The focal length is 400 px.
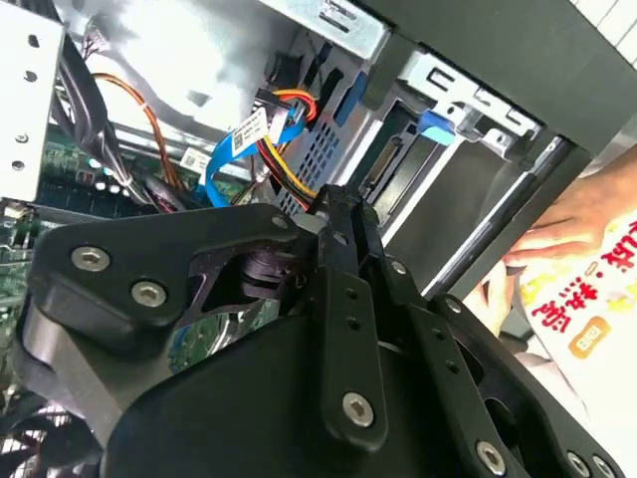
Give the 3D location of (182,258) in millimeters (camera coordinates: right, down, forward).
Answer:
(-28, 4, 81)

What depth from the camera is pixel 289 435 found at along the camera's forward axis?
0.062 metres

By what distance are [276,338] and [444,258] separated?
0.167 m

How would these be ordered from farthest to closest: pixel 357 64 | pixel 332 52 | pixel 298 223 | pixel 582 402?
1. pixel 582 402
2. pixel 332 52
3. pixel 357 64
4. pixel 298 223

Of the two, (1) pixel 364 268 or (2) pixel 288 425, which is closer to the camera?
(2) pixel 288 425

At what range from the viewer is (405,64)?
0.136 metres

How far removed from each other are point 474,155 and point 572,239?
27.4 cm

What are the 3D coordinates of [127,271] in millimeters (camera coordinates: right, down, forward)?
(-34, 6, 72)

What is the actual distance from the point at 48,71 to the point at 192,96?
17.9 cm

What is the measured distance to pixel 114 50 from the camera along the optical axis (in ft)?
0.815

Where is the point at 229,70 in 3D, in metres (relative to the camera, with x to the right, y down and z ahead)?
(-0.062, -0.118, 0.279)

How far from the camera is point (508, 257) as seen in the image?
452mm

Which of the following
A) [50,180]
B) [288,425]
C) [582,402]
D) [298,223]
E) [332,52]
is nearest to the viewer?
[288,425]

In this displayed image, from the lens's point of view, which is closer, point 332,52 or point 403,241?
point 332,52

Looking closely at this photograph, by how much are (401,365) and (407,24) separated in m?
0.102

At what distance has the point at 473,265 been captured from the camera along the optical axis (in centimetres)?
21.7

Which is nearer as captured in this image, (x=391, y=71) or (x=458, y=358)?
(x=458, y=358)

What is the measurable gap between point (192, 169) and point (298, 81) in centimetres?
8.8

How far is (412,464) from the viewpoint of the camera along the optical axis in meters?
0.065

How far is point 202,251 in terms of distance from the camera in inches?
3.40

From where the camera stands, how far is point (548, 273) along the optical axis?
657 mm

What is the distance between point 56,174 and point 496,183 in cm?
28.3

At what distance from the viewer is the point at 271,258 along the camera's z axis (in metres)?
0.110
